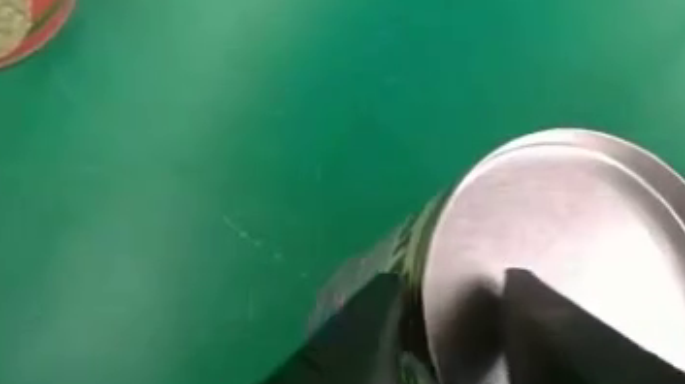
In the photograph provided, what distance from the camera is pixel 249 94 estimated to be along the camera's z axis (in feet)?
0.608

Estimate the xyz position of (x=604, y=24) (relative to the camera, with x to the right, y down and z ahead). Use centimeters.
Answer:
(9.8, -6.3, 22.7)

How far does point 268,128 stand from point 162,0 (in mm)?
48

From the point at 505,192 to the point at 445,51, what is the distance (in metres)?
0.110

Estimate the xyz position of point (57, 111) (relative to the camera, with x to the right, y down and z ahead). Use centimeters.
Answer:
(-7.4, -2.1, 17.2)

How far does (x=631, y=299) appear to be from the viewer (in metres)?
0.106

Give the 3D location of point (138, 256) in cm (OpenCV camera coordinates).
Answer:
(-5.1, 1.7, 16.7)

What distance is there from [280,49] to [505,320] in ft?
0.396

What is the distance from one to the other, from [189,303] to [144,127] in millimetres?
49

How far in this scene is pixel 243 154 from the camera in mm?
180

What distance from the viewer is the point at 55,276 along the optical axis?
0.161 m

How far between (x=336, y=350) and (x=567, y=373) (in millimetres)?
28

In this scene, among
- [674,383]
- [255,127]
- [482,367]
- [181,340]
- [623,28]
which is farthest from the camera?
[623,28]

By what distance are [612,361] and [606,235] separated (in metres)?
0.044

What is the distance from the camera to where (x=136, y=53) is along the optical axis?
0.180m

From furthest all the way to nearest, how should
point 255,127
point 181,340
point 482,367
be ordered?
point 255,127, point 181,340, point 482,367

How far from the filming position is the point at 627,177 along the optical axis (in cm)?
11.3

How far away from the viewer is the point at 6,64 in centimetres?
17.1

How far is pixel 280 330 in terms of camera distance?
0.170 m

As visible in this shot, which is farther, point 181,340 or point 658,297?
point 181,340

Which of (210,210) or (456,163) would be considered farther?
(456,163)

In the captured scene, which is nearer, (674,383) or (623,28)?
(674,383)

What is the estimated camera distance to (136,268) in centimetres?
16.6
